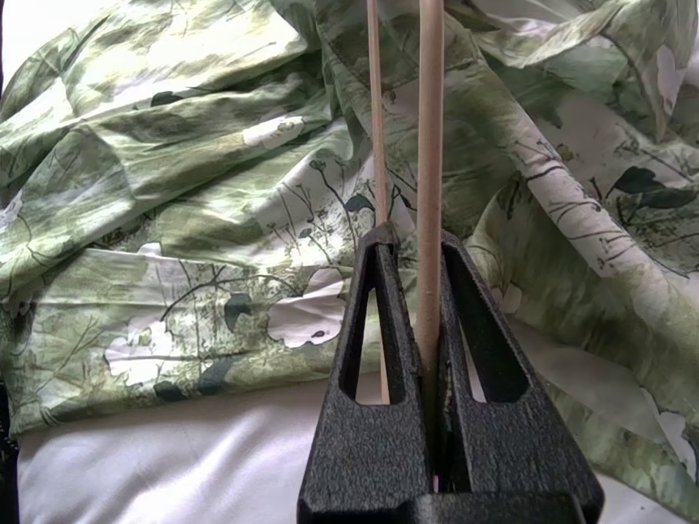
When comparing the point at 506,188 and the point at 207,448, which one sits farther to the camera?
the point at 207,448

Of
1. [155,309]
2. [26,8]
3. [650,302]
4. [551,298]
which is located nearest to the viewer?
[650,302]

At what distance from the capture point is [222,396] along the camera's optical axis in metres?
0.287

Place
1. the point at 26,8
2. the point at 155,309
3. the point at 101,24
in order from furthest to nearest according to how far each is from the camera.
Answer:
the point at 26,8, the point at 101,24, the point at 155,309

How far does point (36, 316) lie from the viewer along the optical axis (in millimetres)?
342

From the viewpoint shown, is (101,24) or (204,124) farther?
(101,24)

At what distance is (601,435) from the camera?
24.0 centimetres

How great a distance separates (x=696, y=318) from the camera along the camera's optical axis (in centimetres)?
20.0

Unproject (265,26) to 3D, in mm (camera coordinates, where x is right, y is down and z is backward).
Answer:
(-66, -188, -417)

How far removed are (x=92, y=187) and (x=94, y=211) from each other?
0.065ft

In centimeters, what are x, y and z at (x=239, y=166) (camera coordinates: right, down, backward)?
(-7.5, -6.5, -36.1)

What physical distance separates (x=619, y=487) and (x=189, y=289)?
25.3 centimetres

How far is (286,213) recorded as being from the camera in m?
0.337

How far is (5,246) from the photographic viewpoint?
370mm

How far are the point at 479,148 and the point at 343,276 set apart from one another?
0.112 m

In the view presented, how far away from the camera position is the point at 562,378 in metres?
0.249

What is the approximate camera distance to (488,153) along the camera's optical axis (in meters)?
0.220

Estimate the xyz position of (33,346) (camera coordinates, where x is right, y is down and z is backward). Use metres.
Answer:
(-0.199, 0.053, -0.334)

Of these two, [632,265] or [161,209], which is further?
[161,209]

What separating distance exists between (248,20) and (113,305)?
252mm

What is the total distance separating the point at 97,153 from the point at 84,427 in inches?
7.19

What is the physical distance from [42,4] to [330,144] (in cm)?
38.2

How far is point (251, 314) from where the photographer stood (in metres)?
0.303
